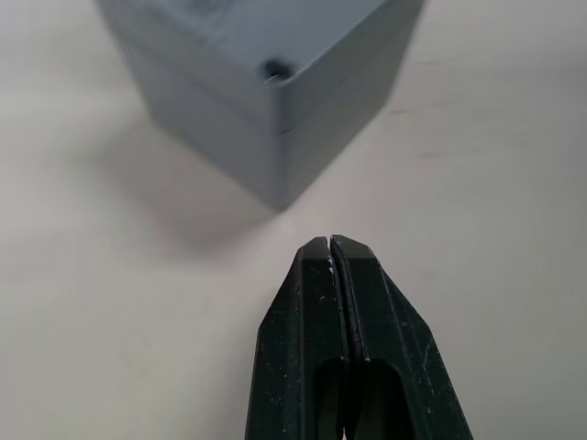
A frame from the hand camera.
Of pixel (339, 295) and pixel (274, 183), the more remote from the camera is pixel (274, 183).
The z-distance from the camera to pixel (363, 131) is 14.7 cm.
From where the picture was taken, pixel (263, 323) is about 6.5 cm away.
